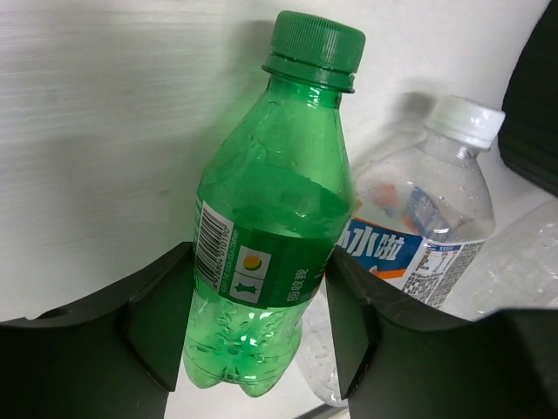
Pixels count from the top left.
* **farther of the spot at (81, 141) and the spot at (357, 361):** the spot at (81, 141)
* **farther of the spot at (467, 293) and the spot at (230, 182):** the spot at (467, 293)
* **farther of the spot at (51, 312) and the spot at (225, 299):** the spot at (225, 299)
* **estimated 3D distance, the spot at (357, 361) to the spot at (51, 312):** 7.3 cm
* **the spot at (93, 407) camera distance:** 6.9 cm
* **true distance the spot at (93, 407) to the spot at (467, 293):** 40.9 cm
